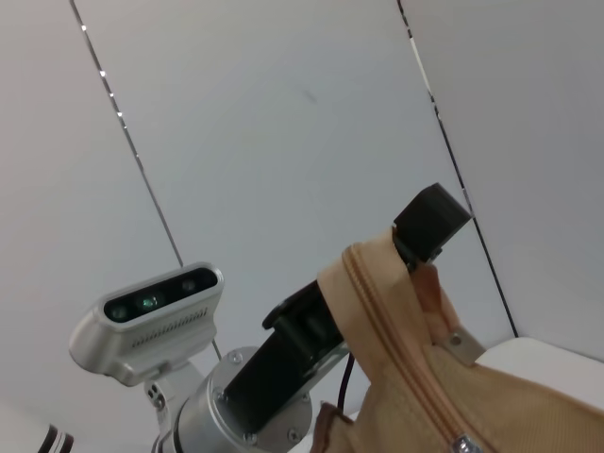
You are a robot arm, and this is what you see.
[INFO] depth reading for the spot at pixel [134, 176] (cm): 72.0
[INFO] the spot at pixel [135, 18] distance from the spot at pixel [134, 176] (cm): 19.4
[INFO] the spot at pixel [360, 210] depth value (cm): 79.1
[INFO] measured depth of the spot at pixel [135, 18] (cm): 71.3
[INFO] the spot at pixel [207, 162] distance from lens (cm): 74.0
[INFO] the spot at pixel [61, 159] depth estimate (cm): 70.0
